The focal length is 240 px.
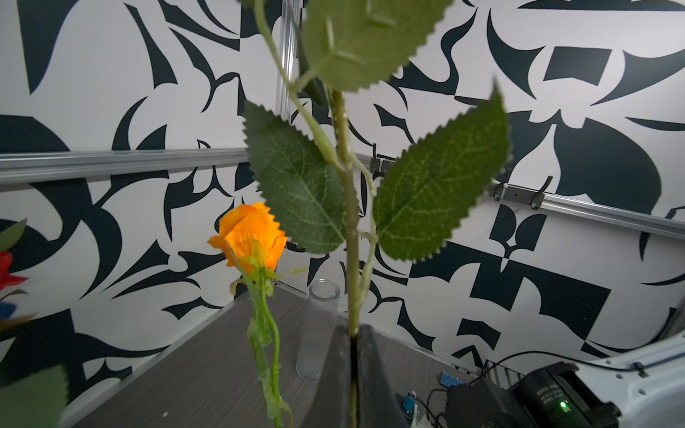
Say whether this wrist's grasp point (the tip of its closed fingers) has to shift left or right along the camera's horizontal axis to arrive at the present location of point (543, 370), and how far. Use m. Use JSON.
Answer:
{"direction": "right", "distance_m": 0.244}

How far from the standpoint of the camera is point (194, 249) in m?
0.59

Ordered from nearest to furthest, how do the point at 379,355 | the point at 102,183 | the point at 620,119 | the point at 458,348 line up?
the point at 379,355 → the point at 102,183 → the point at 620,119 → the point at 458,348

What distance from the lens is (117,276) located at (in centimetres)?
44.9

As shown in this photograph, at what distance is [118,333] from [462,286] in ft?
2.57

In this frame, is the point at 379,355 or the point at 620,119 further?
the point at 620,119

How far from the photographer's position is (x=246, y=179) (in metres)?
0.69

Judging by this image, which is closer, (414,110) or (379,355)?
(379,355)

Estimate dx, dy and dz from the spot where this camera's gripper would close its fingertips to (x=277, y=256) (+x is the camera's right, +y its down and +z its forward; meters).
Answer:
(-0.068, -0.006, 0.129)

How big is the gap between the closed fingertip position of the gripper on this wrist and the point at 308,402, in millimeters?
526

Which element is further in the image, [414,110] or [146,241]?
[414,110]

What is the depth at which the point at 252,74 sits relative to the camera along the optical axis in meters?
0.62

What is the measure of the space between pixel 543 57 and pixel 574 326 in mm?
585

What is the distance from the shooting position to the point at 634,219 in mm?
487

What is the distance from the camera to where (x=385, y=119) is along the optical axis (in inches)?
25.34

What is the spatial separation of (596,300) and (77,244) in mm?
1035

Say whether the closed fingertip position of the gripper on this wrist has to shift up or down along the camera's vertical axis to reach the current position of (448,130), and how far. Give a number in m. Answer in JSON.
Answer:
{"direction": "up", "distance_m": 0.071}

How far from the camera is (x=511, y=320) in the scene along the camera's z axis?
0.62m

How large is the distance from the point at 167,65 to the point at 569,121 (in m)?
0.81

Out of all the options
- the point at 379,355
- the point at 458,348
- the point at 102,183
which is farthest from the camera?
the point at 458,348

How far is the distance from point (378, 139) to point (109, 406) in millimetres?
757

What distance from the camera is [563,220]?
1.787 feet

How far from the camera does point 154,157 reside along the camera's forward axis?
1.415 feet

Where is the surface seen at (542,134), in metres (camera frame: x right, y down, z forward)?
(0.421, -0.145, 0.528)

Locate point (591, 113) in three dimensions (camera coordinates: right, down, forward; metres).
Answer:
(0.495, -0.176, 0.492)

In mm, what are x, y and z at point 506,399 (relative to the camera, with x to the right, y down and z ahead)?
(181, 214, 280)

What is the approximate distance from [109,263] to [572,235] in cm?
94.9
